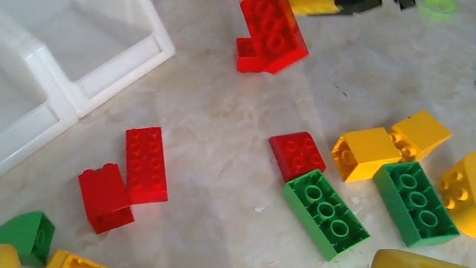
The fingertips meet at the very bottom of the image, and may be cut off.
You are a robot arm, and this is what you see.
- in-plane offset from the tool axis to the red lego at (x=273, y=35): 6 cm right, 2 cm up
